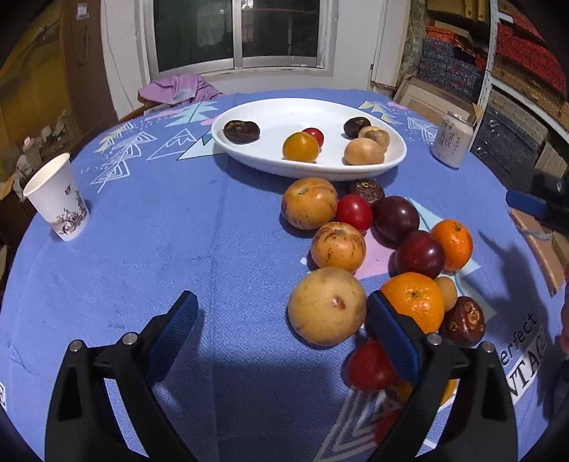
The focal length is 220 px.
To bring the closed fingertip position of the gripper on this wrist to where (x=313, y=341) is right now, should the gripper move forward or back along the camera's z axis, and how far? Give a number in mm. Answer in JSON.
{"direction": "back", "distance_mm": 23}

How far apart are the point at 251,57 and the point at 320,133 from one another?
1.274 m

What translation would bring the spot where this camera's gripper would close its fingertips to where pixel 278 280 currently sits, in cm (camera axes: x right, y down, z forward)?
(-0.2, -0.3, 2.0)

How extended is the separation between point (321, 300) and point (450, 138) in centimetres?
35.3

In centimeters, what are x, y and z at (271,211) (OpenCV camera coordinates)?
(-0.9, -2.0, 19.5)

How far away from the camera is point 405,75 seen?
40.82 inches

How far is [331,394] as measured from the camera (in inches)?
3.93

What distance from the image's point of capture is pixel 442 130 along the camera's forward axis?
26.2 cm

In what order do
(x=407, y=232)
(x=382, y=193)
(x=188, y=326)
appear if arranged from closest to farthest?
1. (x=188, y=326)
2. (x=407, y=232)
3. (x=382, y=193)

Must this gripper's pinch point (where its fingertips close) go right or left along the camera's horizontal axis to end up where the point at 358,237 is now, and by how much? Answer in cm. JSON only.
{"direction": "right", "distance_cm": 5.2}

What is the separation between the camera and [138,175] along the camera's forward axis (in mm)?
241

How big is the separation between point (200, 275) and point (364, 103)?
54.5 cm

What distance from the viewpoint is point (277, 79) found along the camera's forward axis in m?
1.095

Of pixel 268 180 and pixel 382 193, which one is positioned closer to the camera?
pixel 382 193

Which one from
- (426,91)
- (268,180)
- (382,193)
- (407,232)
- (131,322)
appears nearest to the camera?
(131,322)

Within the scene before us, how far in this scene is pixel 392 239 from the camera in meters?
0.162

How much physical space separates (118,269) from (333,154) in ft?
0.864

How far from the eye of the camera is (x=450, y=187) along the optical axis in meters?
0.243

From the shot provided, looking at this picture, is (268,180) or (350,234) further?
(268,180)

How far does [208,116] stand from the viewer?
358 mm

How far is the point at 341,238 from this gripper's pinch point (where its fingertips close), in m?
0.050

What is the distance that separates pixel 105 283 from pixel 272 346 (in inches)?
5.80

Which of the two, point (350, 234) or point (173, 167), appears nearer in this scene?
point (350, 234)

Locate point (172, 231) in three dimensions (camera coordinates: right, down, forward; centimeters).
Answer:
(-9.7, -0.3, 17.8)

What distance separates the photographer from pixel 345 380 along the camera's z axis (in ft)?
0.346

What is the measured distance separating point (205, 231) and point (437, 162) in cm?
37.2

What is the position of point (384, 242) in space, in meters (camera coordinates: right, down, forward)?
(0.089, 0.007, 0.174)
